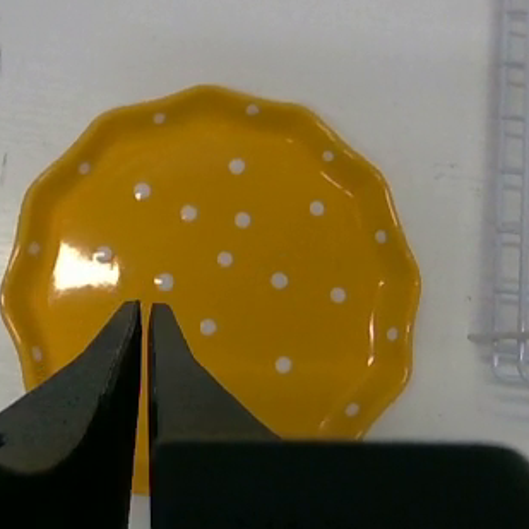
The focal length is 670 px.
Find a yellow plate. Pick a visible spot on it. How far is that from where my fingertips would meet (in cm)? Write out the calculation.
Where the fingertips would meet: at (143, 313), depth: about 14.9 cm
Yellow plate: at (213, 202), depth: about 33.0 cm
Ahead = object depth - fingertip depth = 33.0 - 14.9 = 18.1 cm
Right of the fingertips: about 2.7 cm
Down from the fingertips: about -3.3 cm
Straight-line distance = sqrt(ahead^2 + right^2 + down^2) = sqrt(18.1^2 + 2.7^2 + (-3.3)^2) = 18.6 cm
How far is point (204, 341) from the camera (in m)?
0.32
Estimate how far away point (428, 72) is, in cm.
35.8
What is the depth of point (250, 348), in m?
0.32
